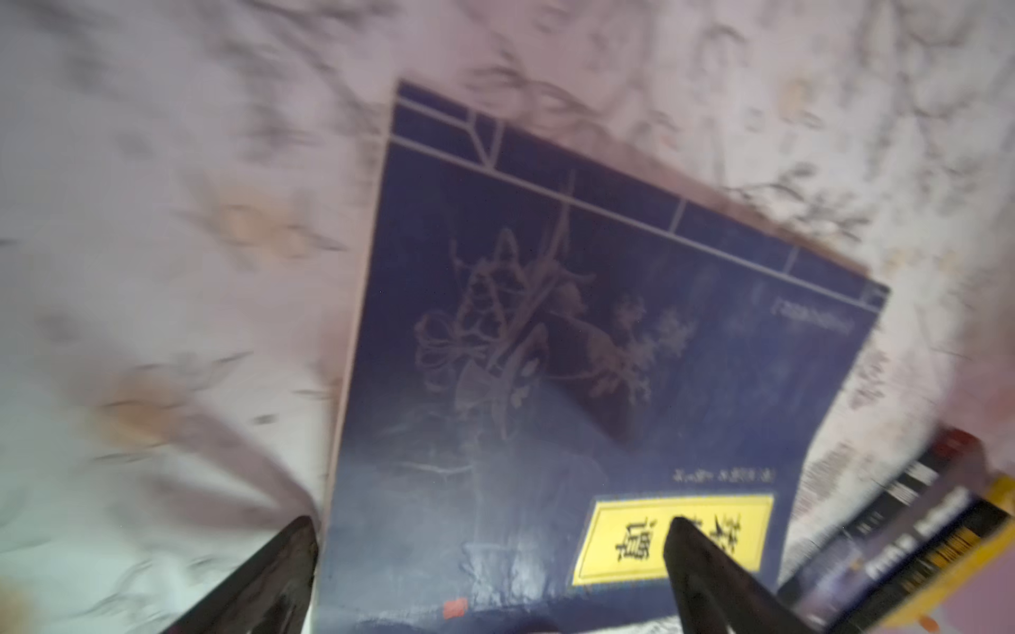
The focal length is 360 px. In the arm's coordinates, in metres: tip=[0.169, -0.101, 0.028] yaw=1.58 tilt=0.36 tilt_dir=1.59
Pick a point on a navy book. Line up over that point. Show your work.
Navy book: at (608, 351)
Going straight down, the gripper lands at: (483, 497)
Error right in the picture ≈ 0.040 m
Error up in the picture ≈ 0.036 m
Picture right, in the arm's axes = (cos(yaw), sin(yaw)) = (cos(1.58), sin(1.58)) = (-0.009, 1.000)
Picture up, in the arm's axes = (-sin(yaw), cos(yaw)) = (-1.000, -0.009)
Move = error right * picture right + error up * picture up = 0.040 * (-0.009, 1.000) + 0.036 * (-1.000, -0.009) = (-0.036, 0.040) m
New position = tip + move = (0.169, -0.101) + (-0.036, 0.040) = (0.133, -0.061) m
Length of the move = sqrt((-0.036)^2 + 0.040^2) = 0.054 m
Already lined up (within 0.02 m)? 0.054 >= 0.02, so no
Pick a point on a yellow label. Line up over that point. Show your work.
Yellow label: at (629, 524)
Going straight down, the gripper lands at: (483, 497)
Error right in the picture ≈ 0.052 m
Error up in the picture ≈ -0.028 m
Picture right, in the arm's axes = (cos(yaw), sin(yaw)) = (cos(1.58), sin(1.58)) = (-0.009, 1.000)
Picture up, in the arm's axes = (-sin(yaw), cos(yaw)) = (-1.000, -0.009)
Move = error right * picture right + error up * picture up = 0.052 * (-0.009, 1.000) + (-0.028) * (-1.000, -0.009) = (0.028, 0.052) m
New position = tip + move = (0.169, -0.101) + (0.028, 0.052) = (0.197, -0.049) m
Length of the move = sqrt(0.028^2 + 0.052^2) = 0.059 m
Already lined up (within 0.02 m)? 0.059 >= 0.02, so no
